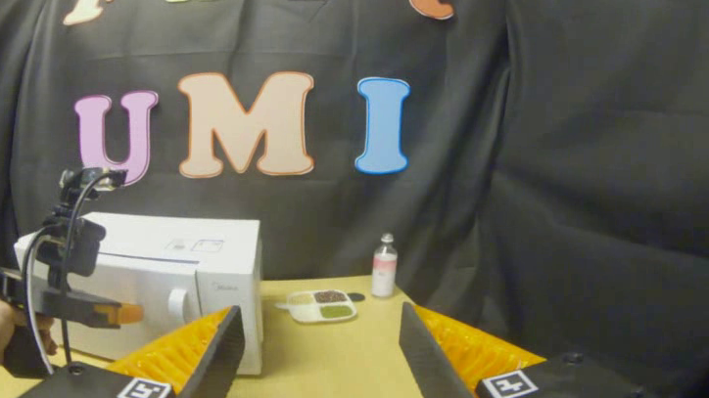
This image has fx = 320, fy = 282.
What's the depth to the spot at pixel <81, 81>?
Its depth is about 572 mm.
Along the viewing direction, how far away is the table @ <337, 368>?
Its depth is about 522 mm.
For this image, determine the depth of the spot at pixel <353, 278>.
Roughly 940 mm.
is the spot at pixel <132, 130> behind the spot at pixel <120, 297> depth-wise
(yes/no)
Yes.
